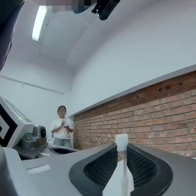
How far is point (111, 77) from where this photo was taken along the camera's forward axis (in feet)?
3.15

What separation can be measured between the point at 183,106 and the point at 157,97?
23.5 centimetres

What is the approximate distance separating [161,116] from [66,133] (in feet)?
5.38

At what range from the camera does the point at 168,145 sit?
0.37m

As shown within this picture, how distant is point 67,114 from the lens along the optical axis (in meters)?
2.25

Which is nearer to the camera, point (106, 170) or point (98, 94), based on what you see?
point (106, 170)

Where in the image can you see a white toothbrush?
[125, 187]

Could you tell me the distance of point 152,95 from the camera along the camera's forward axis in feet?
1.93

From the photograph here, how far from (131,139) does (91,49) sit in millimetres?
2255

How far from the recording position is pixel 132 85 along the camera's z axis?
66.3 cm

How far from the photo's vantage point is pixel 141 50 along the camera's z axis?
26.38 inches

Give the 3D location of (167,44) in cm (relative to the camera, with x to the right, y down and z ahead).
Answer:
(56.4, -49.9, 43.4)

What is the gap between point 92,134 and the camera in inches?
49.51

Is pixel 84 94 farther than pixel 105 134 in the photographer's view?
Yes

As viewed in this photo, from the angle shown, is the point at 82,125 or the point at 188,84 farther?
the point at 82,125

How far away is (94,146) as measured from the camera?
115.9 centimetres

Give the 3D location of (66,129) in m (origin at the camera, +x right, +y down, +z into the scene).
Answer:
(-0.659, 0.605, 1.554)

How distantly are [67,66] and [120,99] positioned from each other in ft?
8.36
